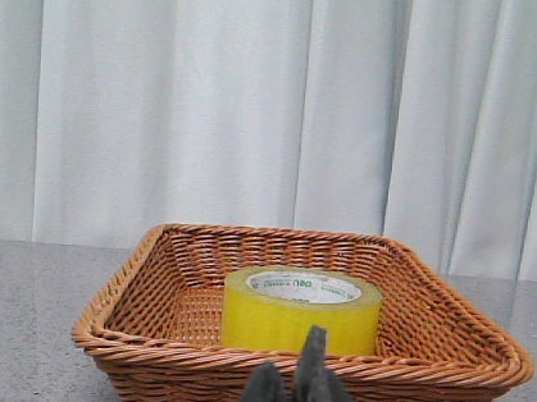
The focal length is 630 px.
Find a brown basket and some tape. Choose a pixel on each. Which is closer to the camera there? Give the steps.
Brown basket: at (145, 361), depth: about 29.3 cm
Tape: at (303, 309), depth: about 39.0 cm
Comparison: 29.3 < 39.0
Closer: brown basket
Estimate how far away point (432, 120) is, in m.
0.765
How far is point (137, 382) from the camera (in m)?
0.311
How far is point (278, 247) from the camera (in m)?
0.620
